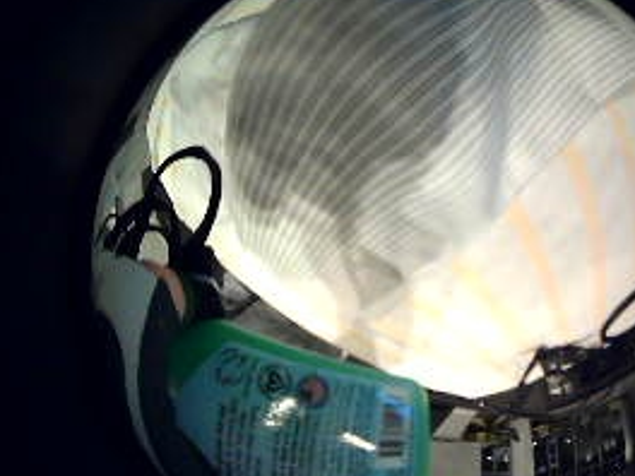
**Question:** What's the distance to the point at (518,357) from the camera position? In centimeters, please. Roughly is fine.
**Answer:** about 13 cm

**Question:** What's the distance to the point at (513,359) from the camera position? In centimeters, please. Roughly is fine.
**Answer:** about 14 cm

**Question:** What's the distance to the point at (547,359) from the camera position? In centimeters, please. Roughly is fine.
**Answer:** about 10 cm

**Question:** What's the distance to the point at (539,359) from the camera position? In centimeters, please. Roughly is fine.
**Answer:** about 11 cm

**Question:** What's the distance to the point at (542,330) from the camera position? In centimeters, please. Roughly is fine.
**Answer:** about 10 cm

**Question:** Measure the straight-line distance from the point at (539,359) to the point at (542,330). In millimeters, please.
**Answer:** about 85 mm

